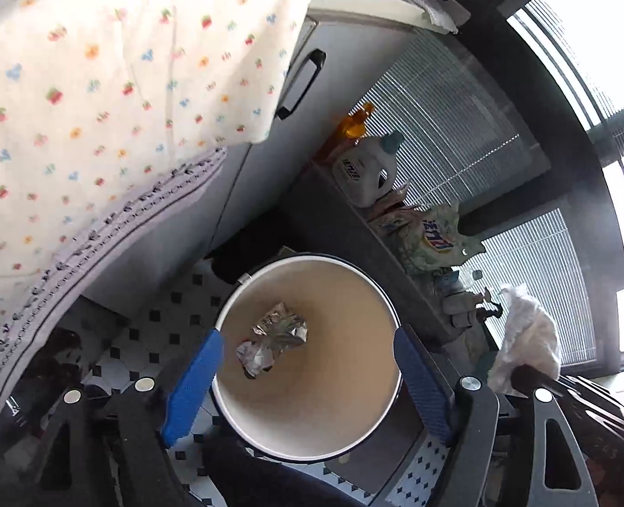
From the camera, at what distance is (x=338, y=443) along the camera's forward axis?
10.73 inches

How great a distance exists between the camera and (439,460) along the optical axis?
1.132 metres

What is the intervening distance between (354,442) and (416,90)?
0.745 m

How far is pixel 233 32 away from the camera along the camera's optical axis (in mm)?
125

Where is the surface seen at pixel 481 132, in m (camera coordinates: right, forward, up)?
(0.422, 0.547, 0.301)

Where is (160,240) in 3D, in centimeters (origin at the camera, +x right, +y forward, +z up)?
(-25.4, 41.6, 2.2)

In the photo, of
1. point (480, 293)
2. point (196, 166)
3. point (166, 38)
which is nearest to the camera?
point (166, 38)

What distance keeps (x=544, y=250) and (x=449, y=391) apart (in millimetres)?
808

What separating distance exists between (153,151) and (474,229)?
81.4 cm

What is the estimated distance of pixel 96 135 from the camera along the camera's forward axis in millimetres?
110

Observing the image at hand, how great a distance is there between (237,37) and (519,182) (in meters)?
0.715

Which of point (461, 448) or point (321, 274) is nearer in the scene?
point (461, 448)

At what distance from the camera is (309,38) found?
221 millimetres

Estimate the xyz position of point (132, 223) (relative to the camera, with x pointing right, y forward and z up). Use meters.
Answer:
(-0.191, 0.249, 0.033)

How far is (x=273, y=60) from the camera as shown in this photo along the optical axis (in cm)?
17.0

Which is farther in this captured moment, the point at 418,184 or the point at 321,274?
the point at 418,184

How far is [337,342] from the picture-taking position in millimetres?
430

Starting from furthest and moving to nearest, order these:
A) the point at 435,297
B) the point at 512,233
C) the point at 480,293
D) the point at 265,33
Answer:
the point at 435,297
the point at 480,293
the point at 512,233
the point at 265,33

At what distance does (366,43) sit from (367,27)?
49mm

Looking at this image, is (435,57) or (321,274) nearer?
(321,274)

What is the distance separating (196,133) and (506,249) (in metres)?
0.839

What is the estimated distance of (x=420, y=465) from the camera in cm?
106.5

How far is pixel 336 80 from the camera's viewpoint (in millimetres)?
371
